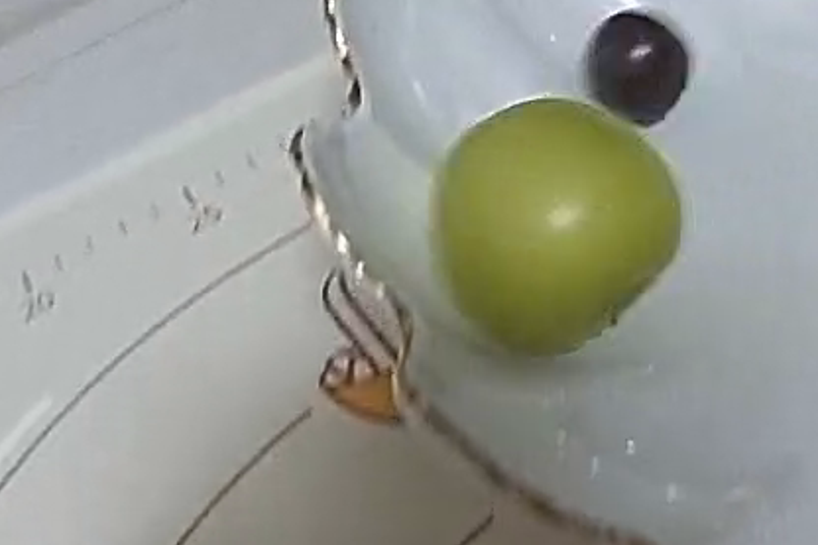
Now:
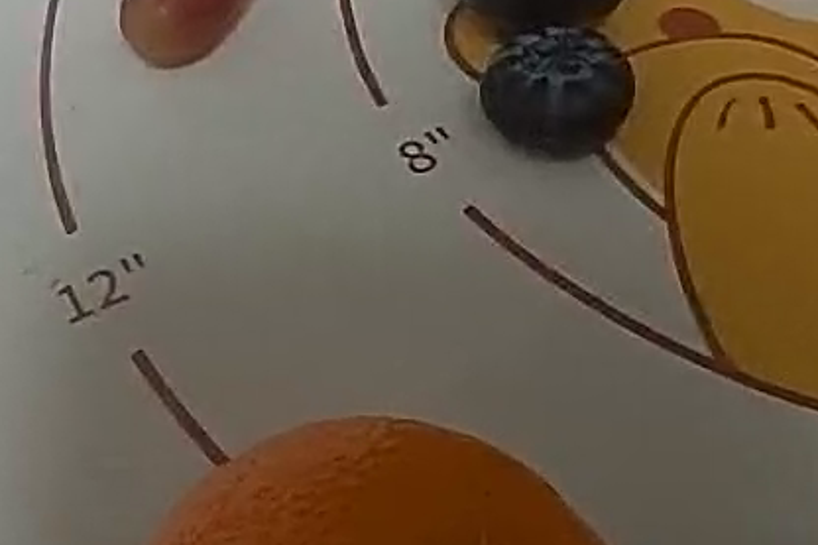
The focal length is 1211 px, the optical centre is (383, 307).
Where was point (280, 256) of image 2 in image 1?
out of view
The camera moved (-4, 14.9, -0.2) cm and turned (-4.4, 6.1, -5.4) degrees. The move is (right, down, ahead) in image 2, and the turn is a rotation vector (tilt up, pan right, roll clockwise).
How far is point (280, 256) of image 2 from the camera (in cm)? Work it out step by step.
Match in image 1: out of view, so can't triangulate
Depth by eye ≈ 16.3 cm
